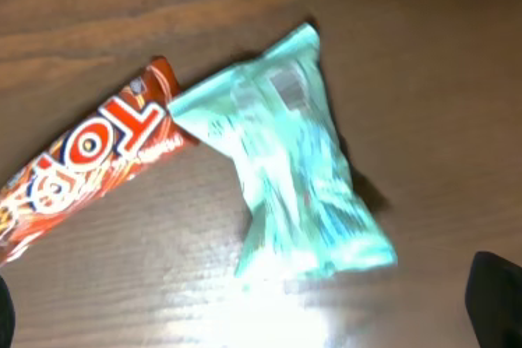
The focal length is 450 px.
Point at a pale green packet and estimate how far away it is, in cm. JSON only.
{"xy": [253, 111], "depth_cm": 21.8}
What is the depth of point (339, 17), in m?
0.24
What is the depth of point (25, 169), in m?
0.25
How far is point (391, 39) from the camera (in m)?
0.24
